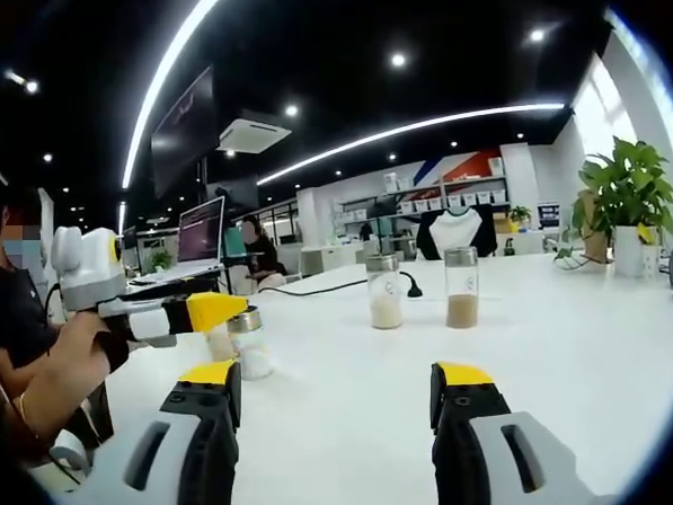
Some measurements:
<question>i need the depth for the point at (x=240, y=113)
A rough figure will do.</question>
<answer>approximately 246 centimeters</answer>
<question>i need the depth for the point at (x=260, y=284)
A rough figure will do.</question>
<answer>approximately 218 centimeters</answer>
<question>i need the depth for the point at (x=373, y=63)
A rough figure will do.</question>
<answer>approximately 219 centimeters</answer>
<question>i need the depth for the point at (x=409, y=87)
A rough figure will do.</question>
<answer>approximately 270 centimeters</answer>
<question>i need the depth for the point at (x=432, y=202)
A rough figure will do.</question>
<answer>approximately 481 centimeters</answer>
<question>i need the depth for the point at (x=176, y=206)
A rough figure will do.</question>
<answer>approximately 466 centimeters</answer>
